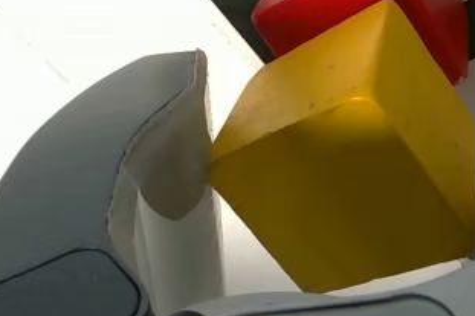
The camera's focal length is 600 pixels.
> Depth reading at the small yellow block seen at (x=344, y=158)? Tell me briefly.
10.5 cm or so.
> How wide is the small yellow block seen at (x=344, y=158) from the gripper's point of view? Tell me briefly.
Best guess: 5.2 cm.
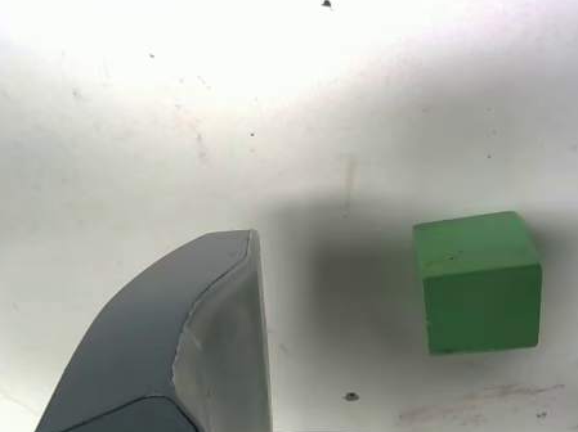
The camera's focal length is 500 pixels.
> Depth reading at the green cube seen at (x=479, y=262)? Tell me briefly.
18.3 cm or so.
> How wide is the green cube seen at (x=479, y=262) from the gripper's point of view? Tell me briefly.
Best guess: 4.0 cm.
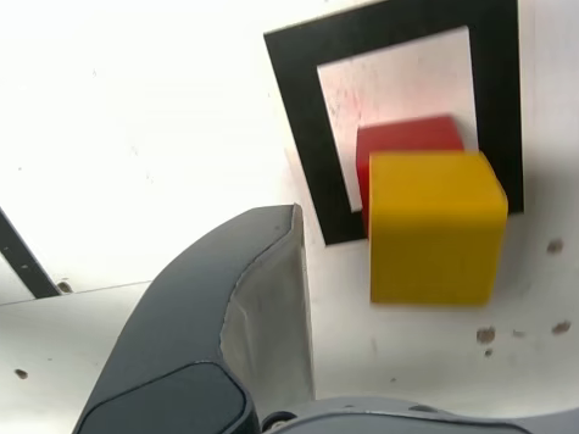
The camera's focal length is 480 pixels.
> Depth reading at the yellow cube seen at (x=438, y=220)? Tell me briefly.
14.3 cm or so.
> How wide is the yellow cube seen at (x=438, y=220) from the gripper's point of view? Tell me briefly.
Best guess: 4.0 cm.
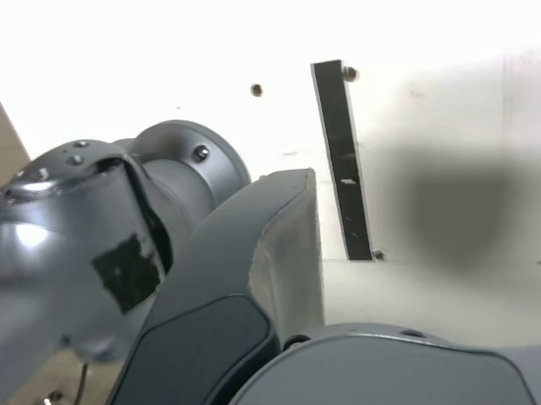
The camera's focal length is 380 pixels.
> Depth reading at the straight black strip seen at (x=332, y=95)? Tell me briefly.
24.5 cm or so.
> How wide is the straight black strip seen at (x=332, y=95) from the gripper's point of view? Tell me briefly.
Best guess: 2.0 cm.
